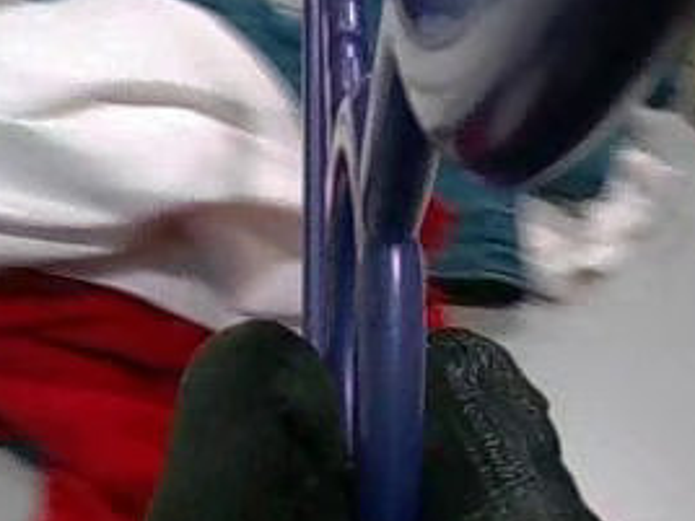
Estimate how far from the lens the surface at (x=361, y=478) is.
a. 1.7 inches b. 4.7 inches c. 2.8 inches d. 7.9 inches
c

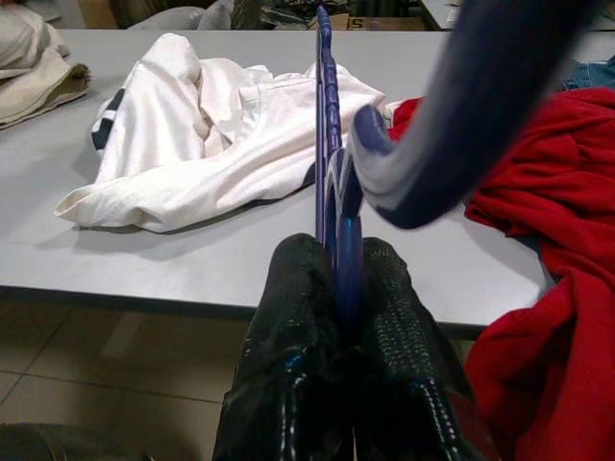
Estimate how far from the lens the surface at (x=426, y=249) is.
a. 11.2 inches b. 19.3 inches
a

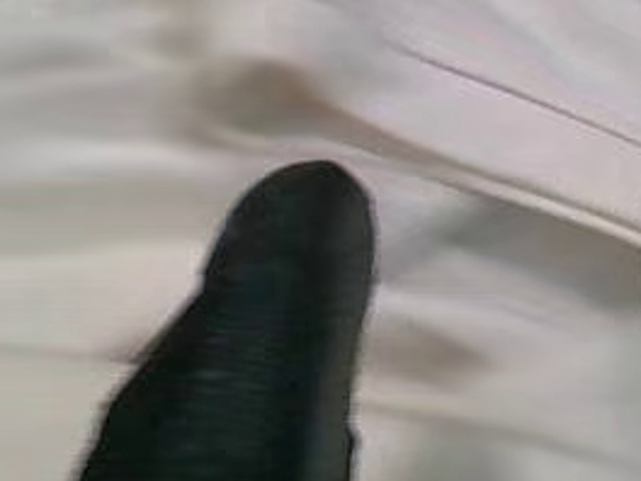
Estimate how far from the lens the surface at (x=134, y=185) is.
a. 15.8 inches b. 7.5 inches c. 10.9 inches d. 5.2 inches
b

